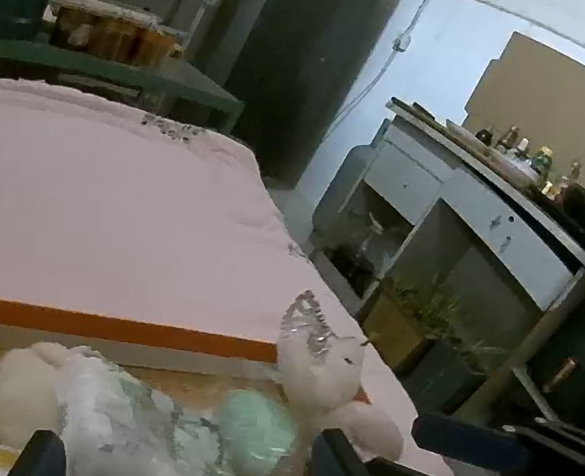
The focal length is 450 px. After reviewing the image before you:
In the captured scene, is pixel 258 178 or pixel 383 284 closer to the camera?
pixel 258 178

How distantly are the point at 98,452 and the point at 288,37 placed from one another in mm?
2245

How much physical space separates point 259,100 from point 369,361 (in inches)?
79.17

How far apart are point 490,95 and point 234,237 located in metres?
1.78

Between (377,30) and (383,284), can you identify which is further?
(377,30)

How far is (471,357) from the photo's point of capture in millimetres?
1254

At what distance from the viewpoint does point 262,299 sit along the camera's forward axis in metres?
0.37

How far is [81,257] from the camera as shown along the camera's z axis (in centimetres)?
28.8

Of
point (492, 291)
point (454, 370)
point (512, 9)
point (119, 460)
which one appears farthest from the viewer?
point (512, 9)

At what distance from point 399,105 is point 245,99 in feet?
3.06

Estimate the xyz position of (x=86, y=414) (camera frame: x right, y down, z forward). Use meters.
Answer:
(-0.060, 0.051, 0.114)

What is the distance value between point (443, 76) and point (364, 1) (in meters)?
0.57

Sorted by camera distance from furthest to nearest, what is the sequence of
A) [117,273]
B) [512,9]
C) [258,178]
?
1. [512,9]
2. [258,178]
3. [117,273]

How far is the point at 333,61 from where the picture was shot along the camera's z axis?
2.30 meters

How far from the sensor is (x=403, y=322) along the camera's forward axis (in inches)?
54.58

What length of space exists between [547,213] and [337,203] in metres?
0.88

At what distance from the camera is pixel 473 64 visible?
74.81 inches

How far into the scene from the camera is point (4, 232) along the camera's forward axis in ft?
0.87

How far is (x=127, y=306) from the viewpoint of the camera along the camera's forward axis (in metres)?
0.27

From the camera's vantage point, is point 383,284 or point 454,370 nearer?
point 454,370

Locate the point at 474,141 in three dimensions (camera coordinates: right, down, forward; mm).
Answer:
(572, -310, 1299)

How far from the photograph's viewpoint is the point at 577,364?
1.03 meters

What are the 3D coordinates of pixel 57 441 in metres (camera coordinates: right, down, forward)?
(-0.058, 0.051, 0.093)
